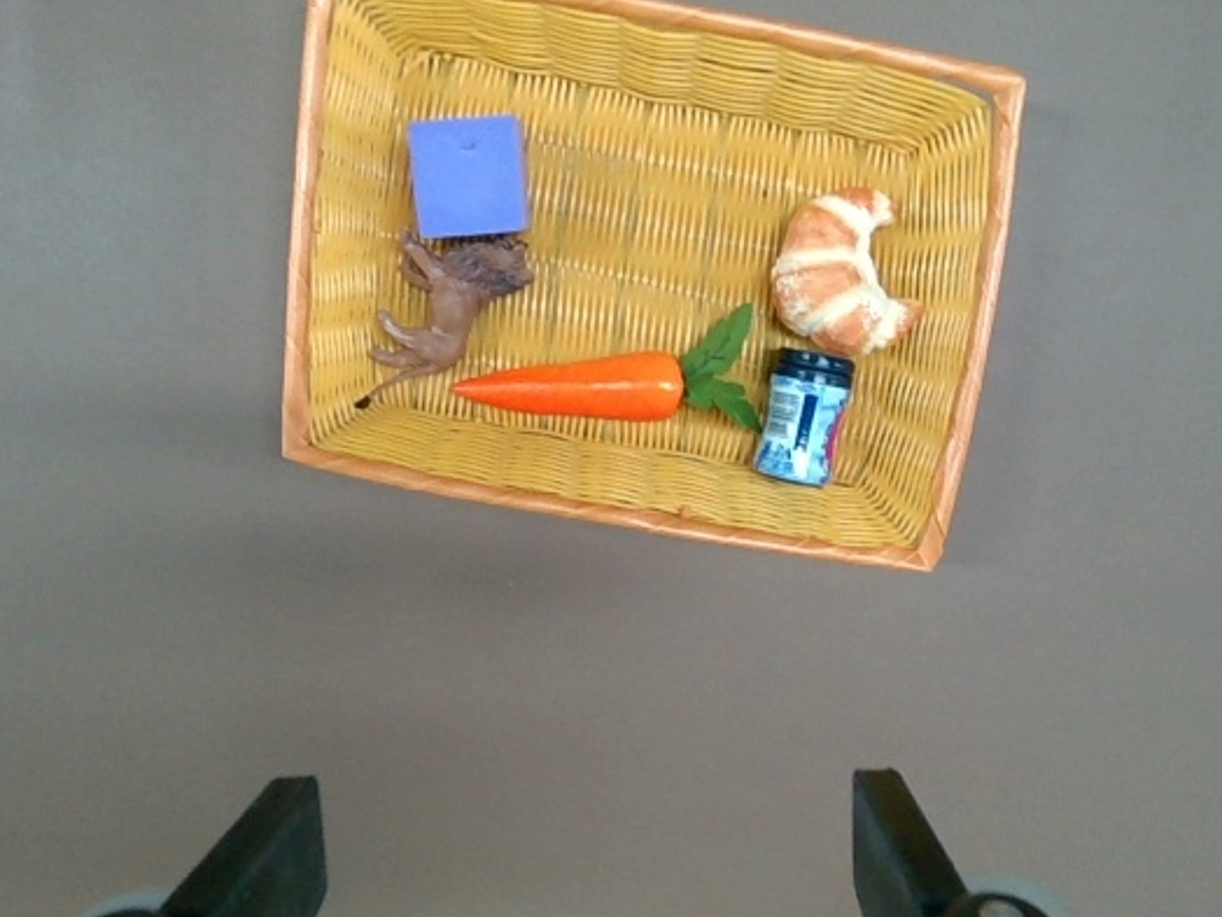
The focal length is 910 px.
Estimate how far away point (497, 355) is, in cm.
56.8
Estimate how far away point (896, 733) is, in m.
0.612
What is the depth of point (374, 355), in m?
0.552
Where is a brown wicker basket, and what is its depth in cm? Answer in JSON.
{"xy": [684, 127], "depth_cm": 55.0}
